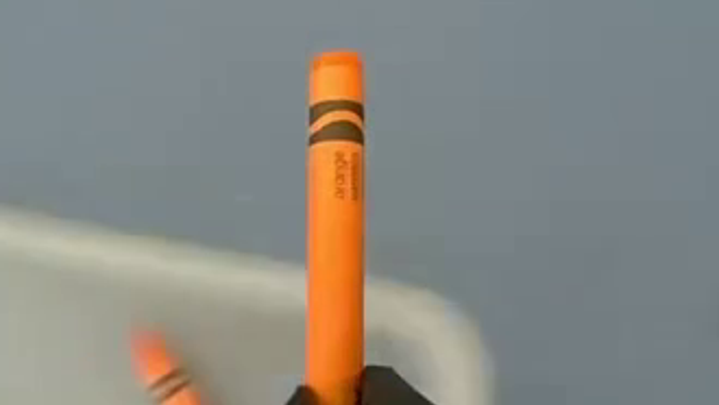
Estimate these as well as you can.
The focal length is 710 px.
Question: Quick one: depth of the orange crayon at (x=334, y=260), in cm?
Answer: 10.4

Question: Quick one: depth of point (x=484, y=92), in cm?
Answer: 21.7

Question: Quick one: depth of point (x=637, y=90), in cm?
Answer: 21.3

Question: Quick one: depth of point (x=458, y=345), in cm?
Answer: 20.3

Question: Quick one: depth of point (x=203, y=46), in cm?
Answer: 23.0

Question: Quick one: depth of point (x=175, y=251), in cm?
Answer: 21.7

